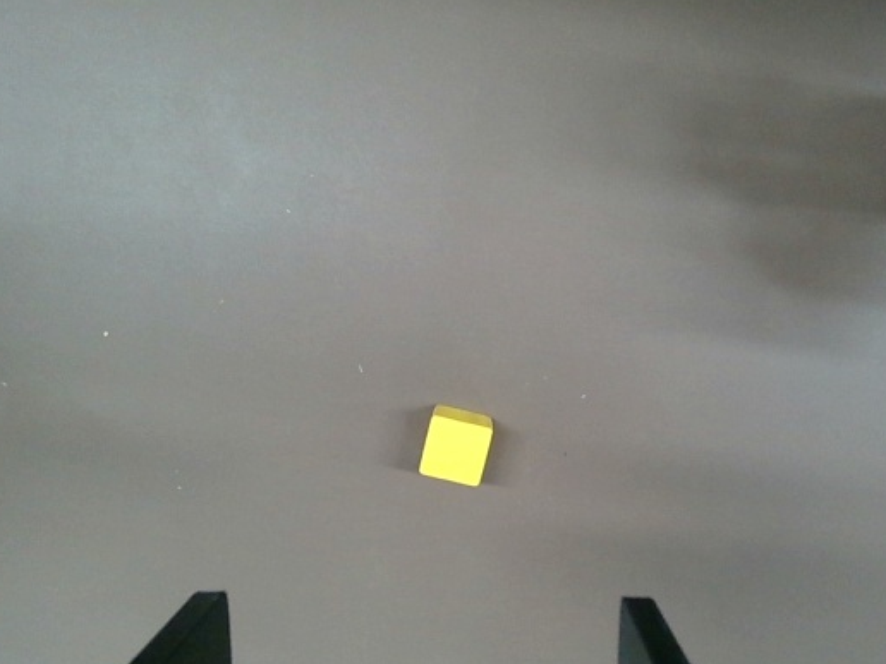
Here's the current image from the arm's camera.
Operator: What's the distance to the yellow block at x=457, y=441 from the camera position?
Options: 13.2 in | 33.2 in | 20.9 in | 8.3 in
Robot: 20.9 in
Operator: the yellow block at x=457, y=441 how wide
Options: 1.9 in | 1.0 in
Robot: 1.9 in
